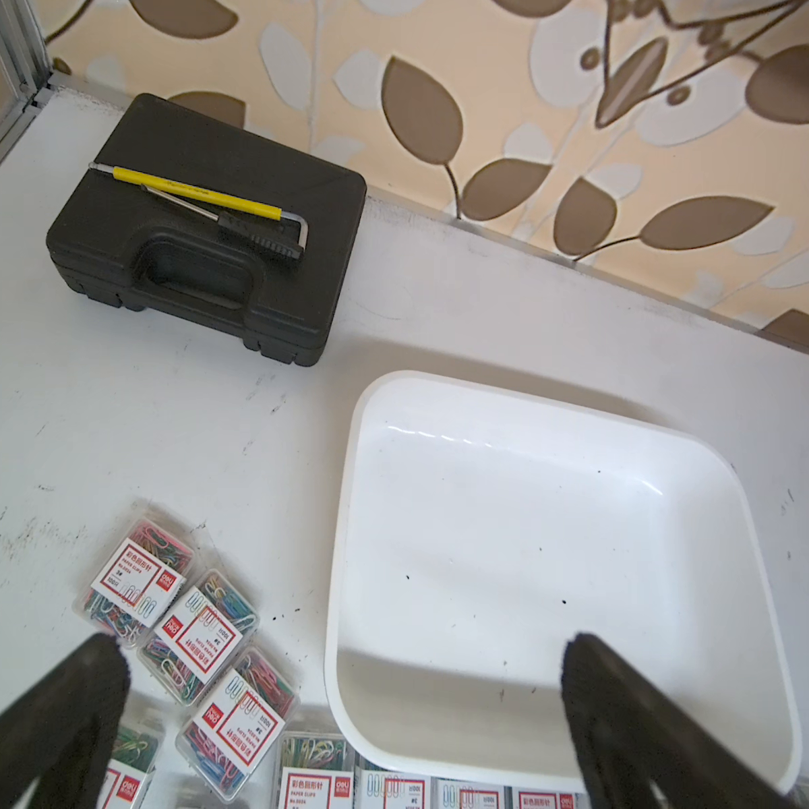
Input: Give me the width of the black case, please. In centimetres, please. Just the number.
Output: 22.9
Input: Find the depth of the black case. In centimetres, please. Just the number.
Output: 37.6
